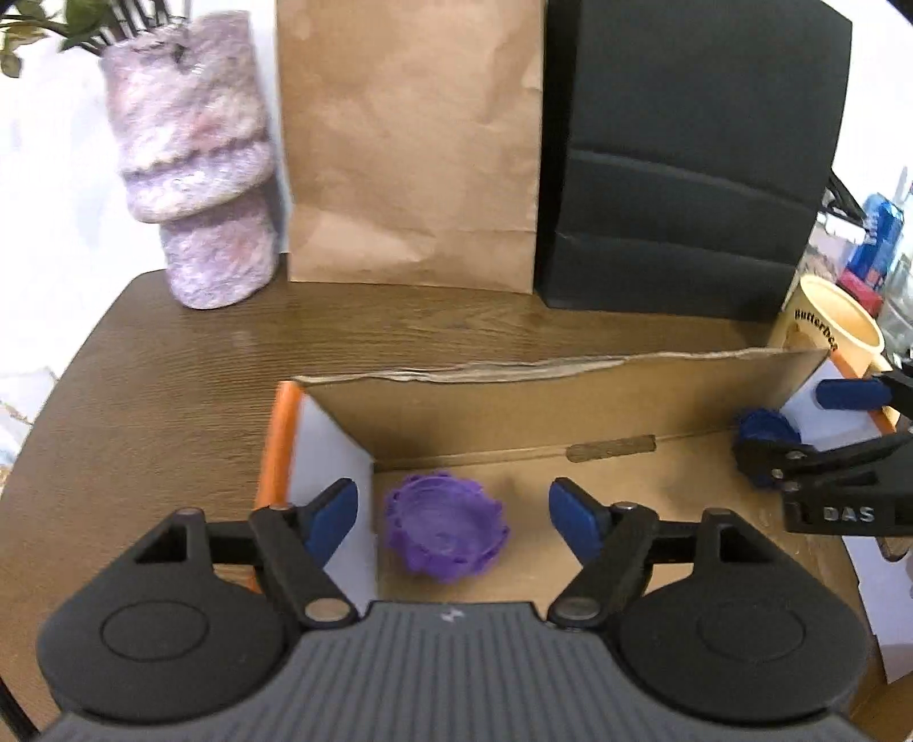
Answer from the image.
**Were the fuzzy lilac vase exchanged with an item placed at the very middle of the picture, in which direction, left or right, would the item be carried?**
Left

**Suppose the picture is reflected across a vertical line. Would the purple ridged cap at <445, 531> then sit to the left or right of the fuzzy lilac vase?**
Left

